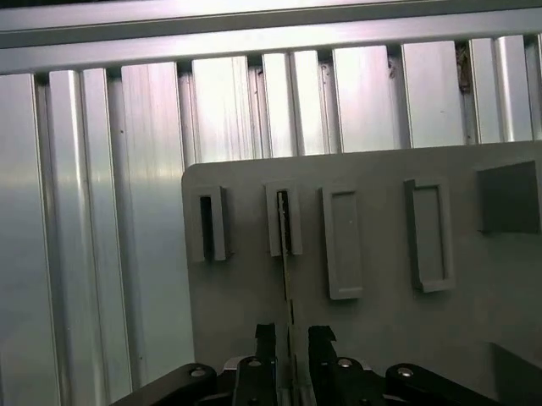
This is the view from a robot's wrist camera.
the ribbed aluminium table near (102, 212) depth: 19 centimeters
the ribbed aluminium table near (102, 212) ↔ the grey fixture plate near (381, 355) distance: 17 centimeters
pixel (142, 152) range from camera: 19 centimeters
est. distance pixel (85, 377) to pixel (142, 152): 13 centimeters
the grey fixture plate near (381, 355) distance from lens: 18 centimeters
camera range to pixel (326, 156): 18 centimeters
